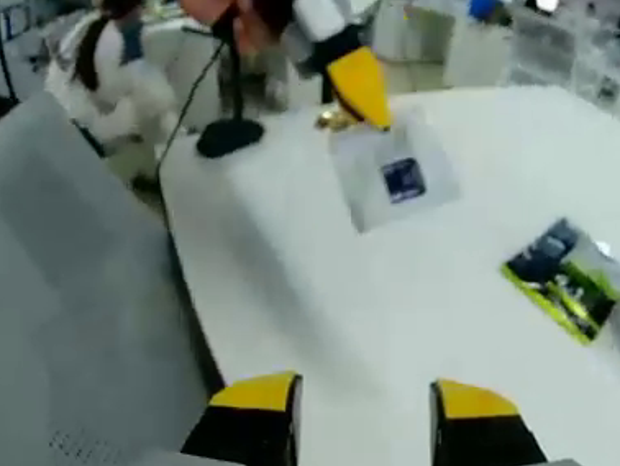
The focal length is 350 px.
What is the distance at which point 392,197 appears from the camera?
0.182m

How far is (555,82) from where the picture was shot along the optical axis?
4.649 ft

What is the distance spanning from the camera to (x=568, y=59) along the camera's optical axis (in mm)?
1274

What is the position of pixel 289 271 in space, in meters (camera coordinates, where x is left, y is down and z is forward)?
(0.018, 0.033, 0.298)

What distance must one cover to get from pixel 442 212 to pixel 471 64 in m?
2.622

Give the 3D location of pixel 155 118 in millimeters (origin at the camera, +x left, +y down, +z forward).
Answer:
(652, -455, 1278)

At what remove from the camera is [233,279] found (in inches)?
11.41

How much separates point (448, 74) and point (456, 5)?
664mm

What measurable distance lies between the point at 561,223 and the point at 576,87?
5.701ft

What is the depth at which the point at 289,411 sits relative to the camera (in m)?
0.086

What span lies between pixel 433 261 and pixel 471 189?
0.145m

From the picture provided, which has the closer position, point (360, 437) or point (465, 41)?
point (360, 437)

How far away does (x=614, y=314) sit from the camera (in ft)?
0.737

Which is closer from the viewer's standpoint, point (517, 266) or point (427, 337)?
point (427, 337)

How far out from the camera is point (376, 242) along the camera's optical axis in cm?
32.2

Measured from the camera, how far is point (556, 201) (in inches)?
14.67

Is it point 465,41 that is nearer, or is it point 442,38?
point 465,41
